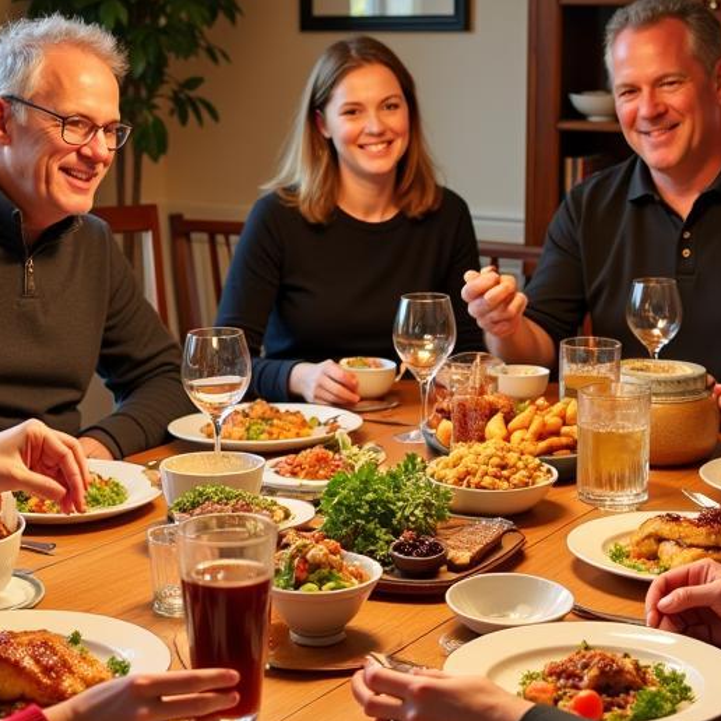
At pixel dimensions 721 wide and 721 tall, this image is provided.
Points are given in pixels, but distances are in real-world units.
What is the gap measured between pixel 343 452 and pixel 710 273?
1.04 metres

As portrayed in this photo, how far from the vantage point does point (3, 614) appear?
1649mm

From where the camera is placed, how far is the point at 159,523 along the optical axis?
207 cm

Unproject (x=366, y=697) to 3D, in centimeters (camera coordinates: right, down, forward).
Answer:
(0, 29, 141)

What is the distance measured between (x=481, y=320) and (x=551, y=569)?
2.88 feet

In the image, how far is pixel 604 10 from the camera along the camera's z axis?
15.0ft

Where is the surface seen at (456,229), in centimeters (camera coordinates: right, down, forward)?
(20, -27, 337)

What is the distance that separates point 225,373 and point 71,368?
0.57 metres

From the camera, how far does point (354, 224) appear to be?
10.8 ft

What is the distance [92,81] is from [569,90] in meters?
2.35

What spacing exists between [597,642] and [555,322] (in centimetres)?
159

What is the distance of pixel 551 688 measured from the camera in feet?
4.93

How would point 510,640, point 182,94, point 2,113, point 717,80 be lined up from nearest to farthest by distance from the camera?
point 510,640
point 2,113
point 717,80
point 182,94

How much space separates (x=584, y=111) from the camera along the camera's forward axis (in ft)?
14.9

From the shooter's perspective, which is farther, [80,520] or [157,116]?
[157,116]

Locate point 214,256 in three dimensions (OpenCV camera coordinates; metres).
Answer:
(-0.40, -0.29, 4.41)

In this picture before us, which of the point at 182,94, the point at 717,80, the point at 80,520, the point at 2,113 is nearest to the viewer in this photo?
the point at 80,520

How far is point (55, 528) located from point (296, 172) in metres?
1.46

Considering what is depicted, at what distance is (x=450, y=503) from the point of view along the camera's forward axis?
6.51ft

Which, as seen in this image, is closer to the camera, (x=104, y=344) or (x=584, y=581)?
(x=584, y=581)

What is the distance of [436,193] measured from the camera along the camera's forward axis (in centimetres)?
335

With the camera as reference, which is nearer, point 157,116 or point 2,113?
point 2,113

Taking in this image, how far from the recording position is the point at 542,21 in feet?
14.9
